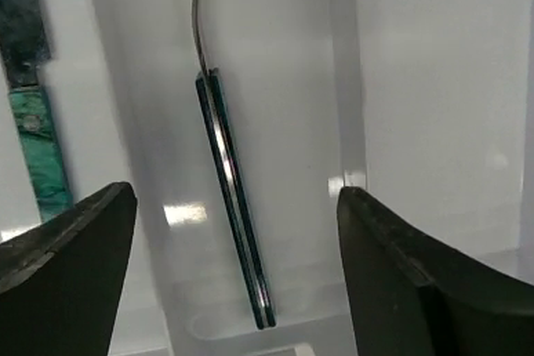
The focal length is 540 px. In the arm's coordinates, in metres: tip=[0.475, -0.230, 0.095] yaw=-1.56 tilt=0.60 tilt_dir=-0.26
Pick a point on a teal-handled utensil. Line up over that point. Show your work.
Teal-handled utensil: at (231, 195)
Where the gripper would land: (215, 137)
Gap right in the picture ~ 0.007 m
Gap up in the picture ~ -0.024 m
Picture right, in the arm's axes = (cos(yaw), sin(yaw)) = (cos(-1.56), sin(-1.56)) = (0.011, -1.000)
Picture up, in the arm's axes = (-sin(yaw), cos(yaw)) = (1.000, 0.011)
Move = gap right * picture right + gap up * picture up = 0.007 * (0.011, -1.000) + (-0.024) * (1.000, 0.011) = (-0.024, -0.007) m
Target = tip + move = (0.475, -0.230) + (-0.024, -0.007) = (0.451, -0.237) m
Length of the move = sqrt((-0.024)**2 + (-0.007)**2) = 0.025 m
Lined up before the move (within 0.02 m)? 0.025 >= 0.02, so no
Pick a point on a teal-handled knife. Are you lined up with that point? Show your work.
Teal-handled knife: at (24, 93)
Where the gripper would land: (215, 137)
Gap right in the picture ~ -0.065 m
Gap up in the picture ~ 0.018 m
Picture right, in the arm's axes = (cos(yaw), sin(yaw)) = (cos(-1.56), sin(-1.56)) = (0.011, -1.000)
Picture up, in the arm's axes = (-sin(yaw), cos(yaw)) = (1.000, 0.011)
Move = gap right * picture right + gap up * picture up = -0.065 * (0.011, -1.000) + 0.018 * (1.000, 0.011) = (0.017, 0.065) m
Target = tip + move = (0.475, -0.230) + (0.017, 0.065) = (0.492, -0.165) m
Length of the move = sqrt(0.017**2 + 0.065**2) = 0.067 m
Lined up (within 0.02 m)? 0.067 >= 0.02, so no
